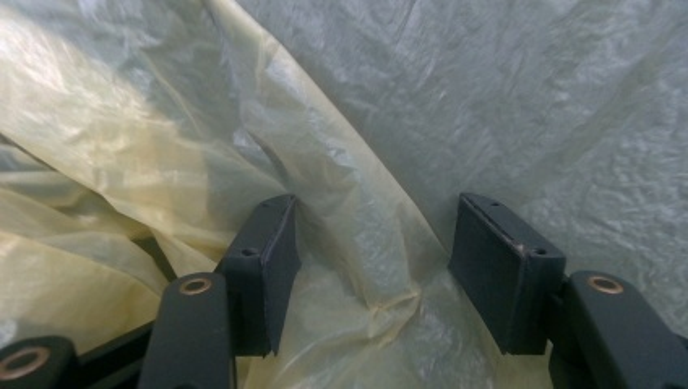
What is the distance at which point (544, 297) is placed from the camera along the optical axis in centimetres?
7.0

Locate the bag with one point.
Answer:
(357, 201)

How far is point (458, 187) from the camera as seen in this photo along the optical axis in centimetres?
10.4

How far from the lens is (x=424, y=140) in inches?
3.99

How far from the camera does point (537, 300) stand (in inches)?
2.78

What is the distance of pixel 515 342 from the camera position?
0.242ft

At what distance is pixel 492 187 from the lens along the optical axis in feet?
0.330

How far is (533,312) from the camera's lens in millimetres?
71
